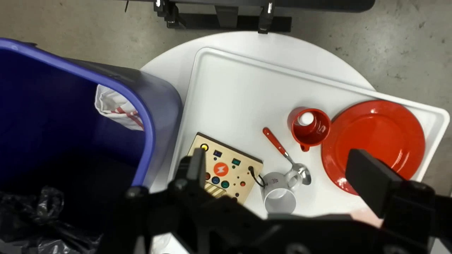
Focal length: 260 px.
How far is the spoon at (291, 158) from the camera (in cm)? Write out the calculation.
True size ≈ 19.6 cm
Edges: (266, 127), (310, 182)
Size in the image = √((310 - 266)² + (182 - 127)²) = 70 px
Depth = focal length · true size / size in the image = 260 · 19.6 / 70 = 72.8 cm
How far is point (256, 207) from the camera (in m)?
0.76
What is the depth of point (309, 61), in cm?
65.2
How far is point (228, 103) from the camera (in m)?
0.69
